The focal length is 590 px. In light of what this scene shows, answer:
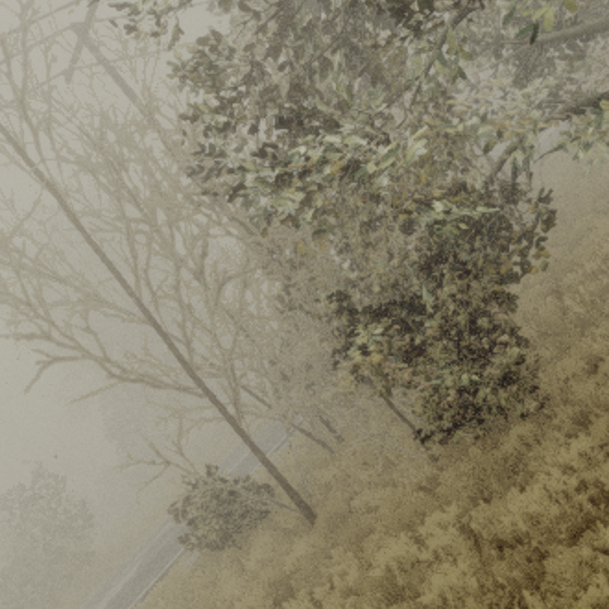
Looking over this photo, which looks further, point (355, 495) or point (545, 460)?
point (355, 495)

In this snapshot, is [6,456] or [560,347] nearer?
[560,347]

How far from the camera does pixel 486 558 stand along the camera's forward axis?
5886 millimetres

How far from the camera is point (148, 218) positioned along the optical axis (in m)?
10.9

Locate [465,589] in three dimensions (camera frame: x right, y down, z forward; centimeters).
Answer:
(167, 298, 594)

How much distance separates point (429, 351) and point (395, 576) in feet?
9.75

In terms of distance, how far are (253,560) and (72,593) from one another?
1828 cm

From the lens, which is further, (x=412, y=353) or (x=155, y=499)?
(x=155, y=499)

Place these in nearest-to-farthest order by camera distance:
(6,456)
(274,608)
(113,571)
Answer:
(274,608) → (113,571) → (6,456)

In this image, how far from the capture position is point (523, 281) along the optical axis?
1472 cm

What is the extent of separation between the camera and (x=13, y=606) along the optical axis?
23659 millimetres

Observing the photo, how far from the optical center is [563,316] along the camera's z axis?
10478 mm

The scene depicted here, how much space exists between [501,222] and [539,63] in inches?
196

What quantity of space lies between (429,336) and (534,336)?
3710 mm

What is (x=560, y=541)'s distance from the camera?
599cm

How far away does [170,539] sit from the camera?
62.0 ft

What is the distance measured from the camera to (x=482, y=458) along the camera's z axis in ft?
25.1

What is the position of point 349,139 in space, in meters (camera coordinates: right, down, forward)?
(0.41, -1.48, 5.55)

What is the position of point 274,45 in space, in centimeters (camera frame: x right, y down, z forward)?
(-41, -335, 800)

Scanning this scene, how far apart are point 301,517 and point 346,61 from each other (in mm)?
8200

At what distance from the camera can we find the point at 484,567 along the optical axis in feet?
19.5

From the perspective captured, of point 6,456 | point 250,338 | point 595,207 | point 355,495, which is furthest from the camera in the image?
point 6,456
